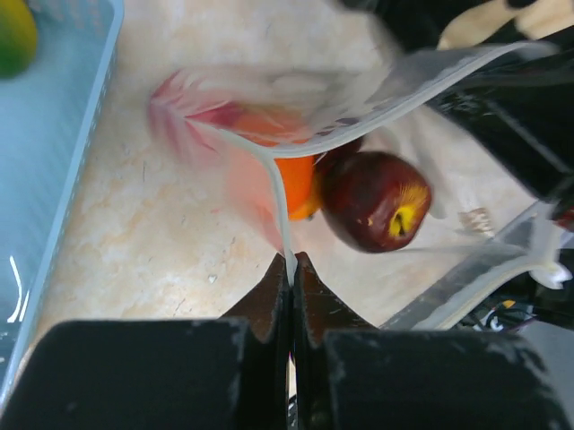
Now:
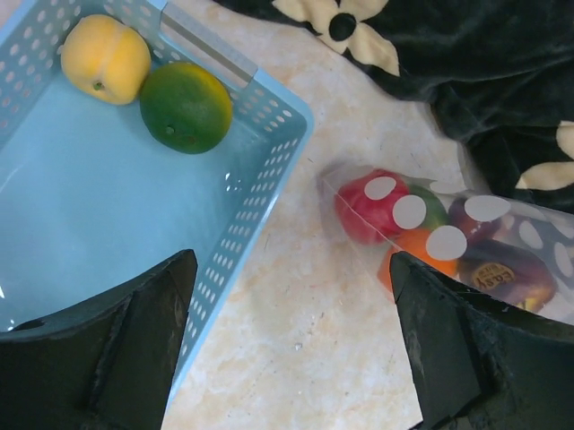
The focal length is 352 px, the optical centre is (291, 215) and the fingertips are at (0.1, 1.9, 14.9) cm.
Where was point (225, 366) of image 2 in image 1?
[129, 313]
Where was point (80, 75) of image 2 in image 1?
out of view
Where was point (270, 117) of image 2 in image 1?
[86, 16]
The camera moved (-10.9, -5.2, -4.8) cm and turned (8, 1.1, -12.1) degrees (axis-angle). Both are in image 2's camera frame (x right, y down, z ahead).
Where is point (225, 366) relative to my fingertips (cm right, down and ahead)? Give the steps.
Same point in image 1: (129, 313)
Lens distortion: small
Without the rotation = (129, 313) rotated by (-8, -1.1, 12.1) degrees = (90, 330)
Disparity in x = 90 - 225 = -135 px
Pixels from centre = 90 - 291 = -201 px
Depth = (focal length · move right - pixels from centre · move ahead) / disparity = (352 · (-10.9) - (-201) · (-4.8)) / (-135) = (-3836.8 - 964.8) / (-135) = -4801.6 / (-135) = 35.6 cm
Right of the camera ≈ -6.8 cm
Down from the camera ≈ 15.5 cm
From the fingertips = (right, down, depth) - fingertips = (-6.8, 15.5, 35.6) - (0.1, 1.9, 14.9) = (-6.9, 13.6, 20.7) cm
Between the fingers? no
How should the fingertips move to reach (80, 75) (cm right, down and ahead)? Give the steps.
Same point in image 1: out of view, so can't triangulate
Depth by eye ≈ 26.5 cm
Right of the camera ≈ -16.2 cm
Down from the camera ≈ -10.7 cm
From the fingertips = (right, down, depth) - fingertips = (-16.2, -10.7, 26.5) - (0.1, 1.9, 14.9) = (-16.3, -12.6, 11.6) cm
Between the fingers? no
